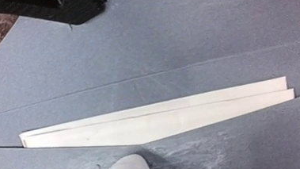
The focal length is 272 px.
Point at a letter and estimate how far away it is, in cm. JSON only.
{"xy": [161, 121], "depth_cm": 11.3}
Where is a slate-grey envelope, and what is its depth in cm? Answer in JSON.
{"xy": [199, 16], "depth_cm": 10.0}
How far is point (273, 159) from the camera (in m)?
0.102
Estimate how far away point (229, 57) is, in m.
0.100
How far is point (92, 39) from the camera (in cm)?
11.5
